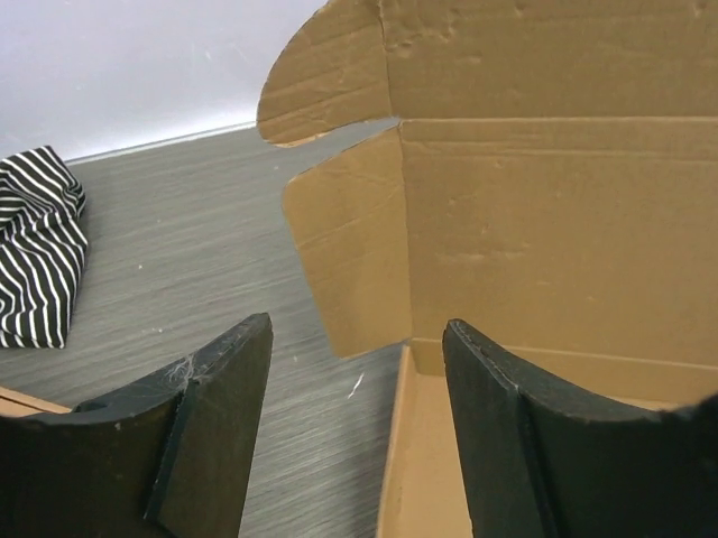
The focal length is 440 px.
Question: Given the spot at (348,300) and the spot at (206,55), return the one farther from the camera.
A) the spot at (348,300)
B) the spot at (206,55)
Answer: B

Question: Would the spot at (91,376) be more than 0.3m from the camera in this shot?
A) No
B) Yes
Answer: B

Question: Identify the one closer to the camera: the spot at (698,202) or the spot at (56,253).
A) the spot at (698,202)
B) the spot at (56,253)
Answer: A

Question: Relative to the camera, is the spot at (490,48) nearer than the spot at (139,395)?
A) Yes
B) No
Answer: B

